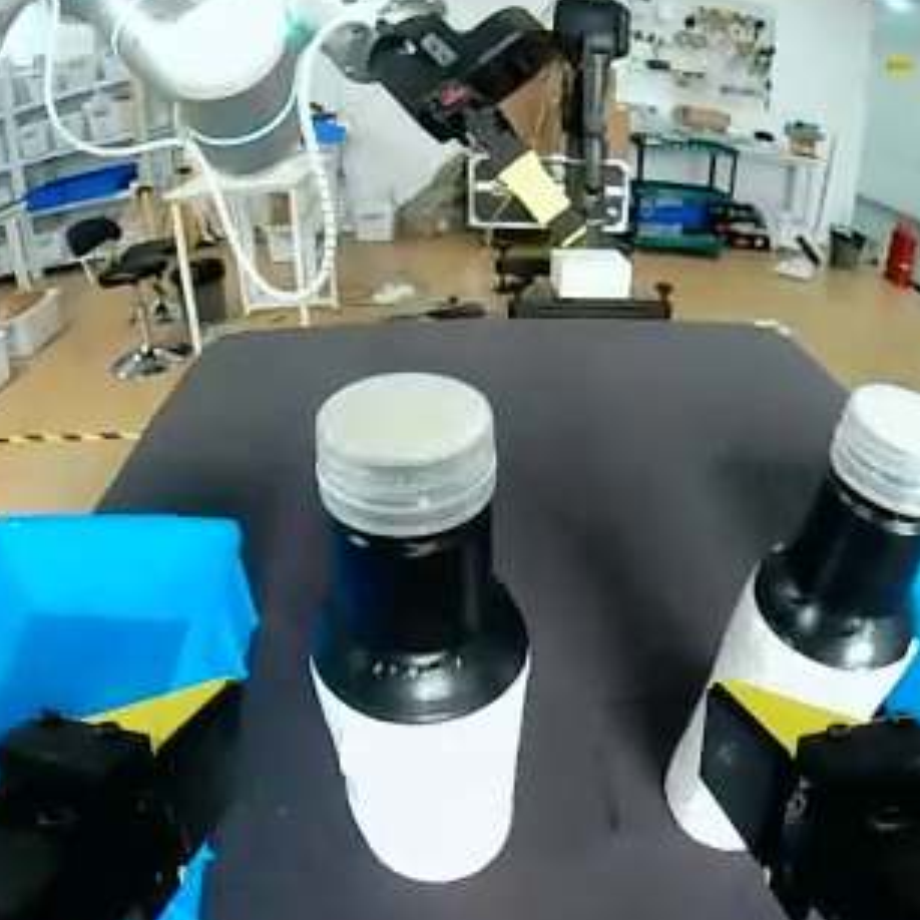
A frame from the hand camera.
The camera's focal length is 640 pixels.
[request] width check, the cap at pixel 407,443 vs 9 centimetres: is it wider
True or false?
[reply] False
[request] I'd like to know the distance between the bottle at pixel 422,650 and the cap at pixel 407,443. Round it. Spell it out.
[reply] Five centimetres
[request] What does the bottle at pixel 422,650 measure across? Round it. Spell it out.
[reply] Five centimetres
